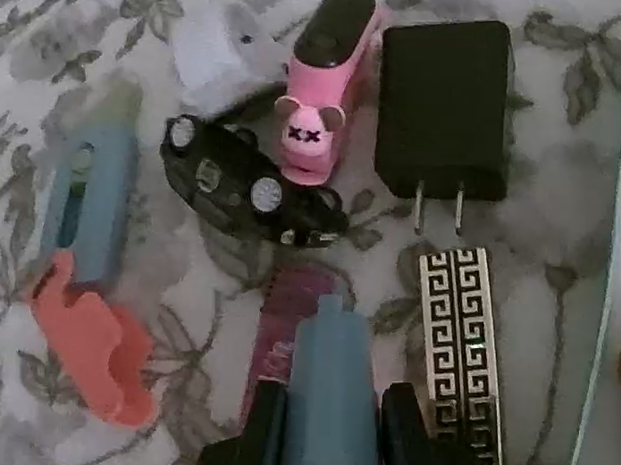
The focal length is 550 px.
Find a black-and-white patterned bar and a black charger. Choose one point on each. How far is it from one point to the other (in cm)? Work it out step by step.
Black-and-white patterned bar: pixel (458, 339), depth ≈ 14.4 cm
Black charger: pixel (443, 112), depth ≈ 15.3 cm
Offset in the image plane ≈ 6.4 cm
Depth offset = 15.3 - 14.4 = 0.9 cm
Total distance = √(offset in the image plane² + depth offset²) = √(6.4² + 0.9²) = 6.5 cm
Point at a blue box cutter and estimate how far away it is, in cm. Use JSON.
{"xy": [329, 428], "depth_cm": 10.1}
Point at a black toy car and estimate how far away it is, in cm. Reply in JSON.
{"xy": [247, 183], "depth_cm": 16.6}
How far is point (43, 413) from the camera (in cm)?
19.8
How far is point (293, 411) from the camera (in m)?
0.11
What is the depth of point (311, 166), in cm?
16.1
